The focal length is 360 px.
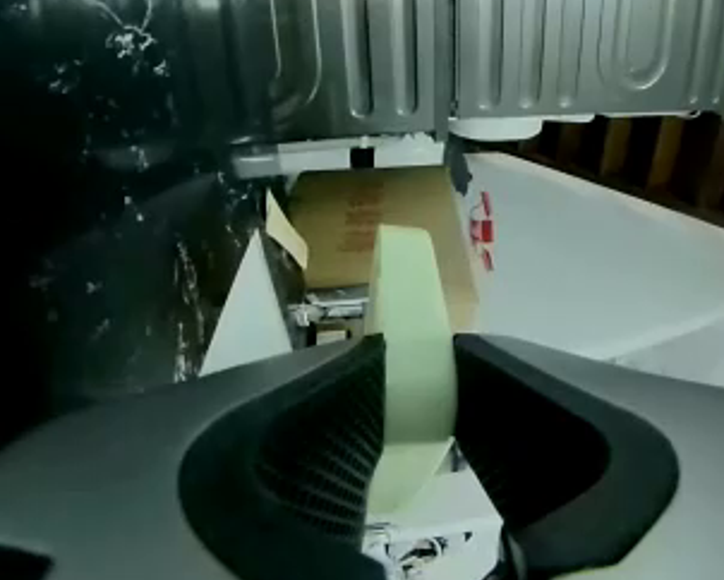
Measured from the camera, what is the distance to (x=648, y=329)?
1.202m

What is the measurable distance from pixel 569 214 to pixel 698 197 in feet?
2.333

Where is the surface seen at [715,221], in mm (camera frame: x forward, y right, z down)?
(1308, 1747, -198)

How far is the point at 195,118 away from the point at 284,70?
48.8 centimetres

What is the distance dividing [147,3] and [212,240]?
18.0cm

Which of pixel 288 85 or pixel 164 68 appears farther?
pixel 288 85

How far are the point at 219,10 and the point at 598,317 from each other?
1534 millimetres

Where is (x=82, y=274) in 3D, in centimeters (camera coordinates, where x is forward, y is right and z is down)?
(15.0, -12.5, 0.1)

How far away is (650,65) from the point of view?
0.576 meters

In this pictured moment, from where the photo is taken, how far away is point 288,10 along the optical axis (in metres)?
0.546

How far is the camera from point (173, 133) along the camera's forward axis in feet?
0.710

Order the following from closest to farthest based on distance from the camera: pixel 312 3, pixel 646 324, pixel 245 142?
pixel 245 142 → pixel 312 3 → pixel 646 324

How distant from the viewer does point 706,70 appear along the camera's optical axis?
56.5 centimetres

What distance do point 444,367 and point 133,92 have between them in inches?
8.15

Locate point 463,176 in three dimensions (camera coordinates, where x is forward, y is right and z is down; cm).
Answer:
(148.1, 44.4, -48.3)

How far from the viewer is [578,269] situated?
1.503 metres

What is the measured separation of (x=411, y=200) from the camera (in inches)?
35.99

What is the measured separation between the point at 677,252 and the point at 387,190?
157.7cm

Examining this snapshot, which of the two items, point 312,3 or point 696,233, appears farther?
point 696,233

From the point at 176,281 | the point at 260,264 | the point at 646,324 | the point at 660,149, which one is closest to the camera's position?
the point at 176,281

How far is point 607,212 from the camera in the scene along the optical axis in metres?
1.786

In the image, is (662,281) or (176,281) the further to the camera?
(662,281)

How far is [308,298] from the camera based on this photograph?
0.618 m
